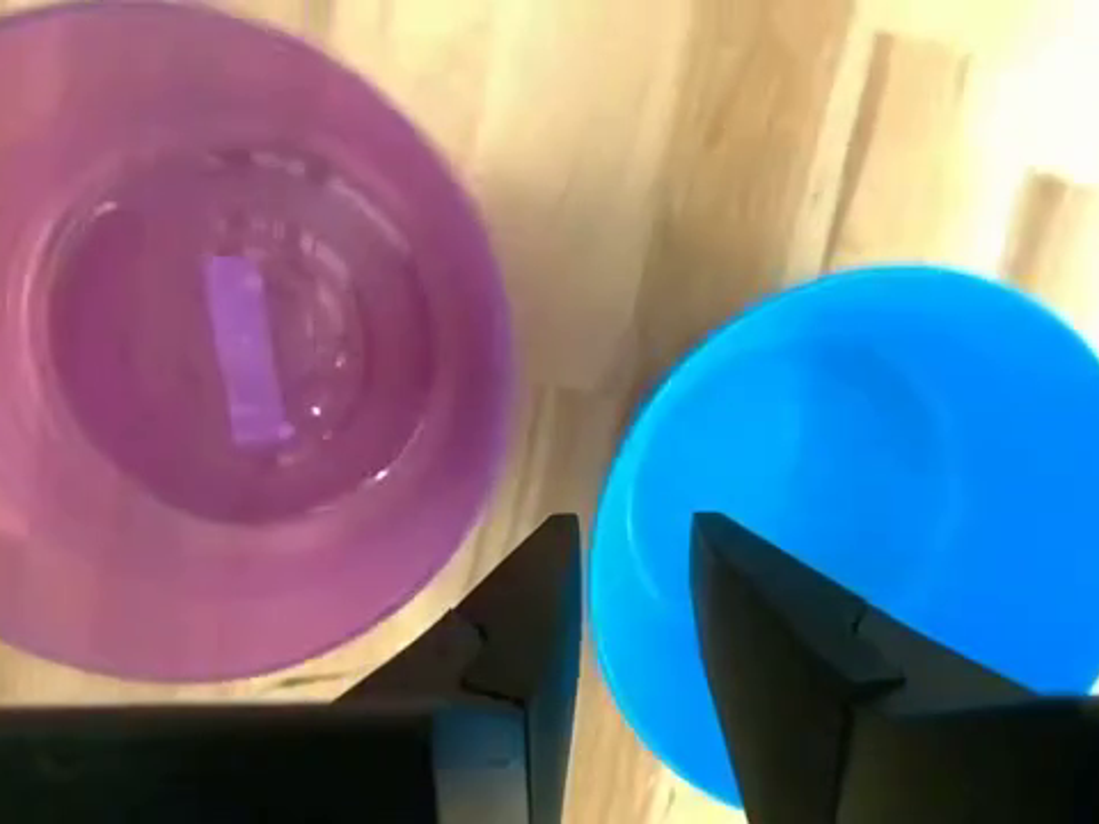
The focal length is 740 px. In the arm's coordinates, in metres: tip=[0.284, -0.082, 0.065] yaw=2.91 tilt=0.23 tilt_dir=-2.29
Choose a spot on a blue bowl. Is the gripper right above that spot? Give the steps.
Blue bowl: pixel (884, 527)
Spot straight below the gripper: (586, 443)
Offset right in the image ≈ 0.082 m
Offset up in the image ≈ -0.025 m
Image right, in the arm's axes = (cos(yaw), sin(yaw)) = (cos(2.91), sin(2.91)) = (-0.973, 0.230)
Image up, in the arm's axes = (-sin(yaw), cos(yaw)) = (-0.230, -0.973)
Move = offset right × image right + offset up × image up = 0.082 × (-0.973, 0.230) + (-0.025) × (-0.230, -0.973) = (-0.074, 0.043) m
New position = tip + move = (0.284, -0.082) + (-0.074, 0.043) = (0.210, -0.039) m
Length of the move = √((-0.074)² + 0.043²) = 0.086 m
Lined up (within 0.02 m)? 0.086 ≥ 0.02, so no
